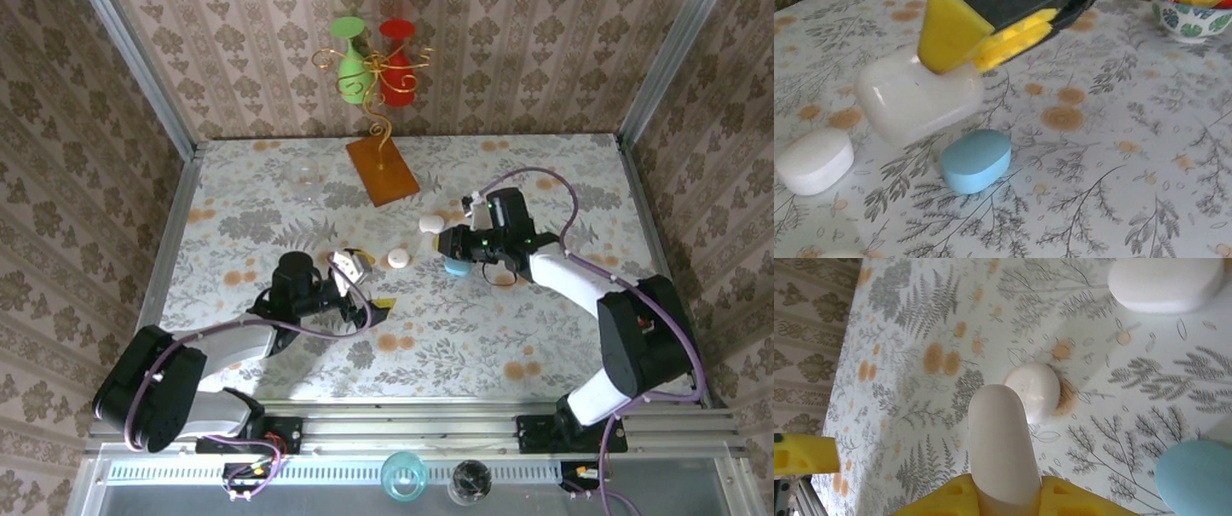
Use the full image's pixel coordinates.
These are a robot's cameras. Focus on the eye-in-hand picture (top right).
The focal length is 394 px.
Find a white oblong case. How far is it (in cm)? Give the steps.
Pixel: (814, 162)
Opposite edges: (784, 183), (850, 139)
Size in the image = sqrt((850 - 784)^2 + (183 - 139)^2) = 79 px
True size: about 5.7 cm
Depth = focal length * true size / size in the image = 394 * 5.7 / 79 = 28.4 cm
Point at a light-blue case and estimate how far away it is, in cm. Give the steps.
Pixel: (976, 160)
Opposite edges: (945, 180), (1009, 139)
Size in the image = sqrt((1009 - 945)^2 + (180 - 139)^2) = 76 px
True size: about 5.9 cm
Depth = focal length * true size / size in the image = 394 * 5.9 / 76 = 30.6 cm
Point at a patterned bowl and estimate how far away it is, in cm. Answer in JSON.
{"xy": [1200, 3], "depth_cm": 46.8}
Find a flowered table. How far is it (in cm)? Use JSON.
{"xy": [1134, 228], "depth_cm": 27.6}
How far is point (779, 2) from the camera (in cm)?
56.7
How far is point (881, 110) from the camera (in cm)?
18.4
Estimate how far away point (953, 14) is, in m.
0.166
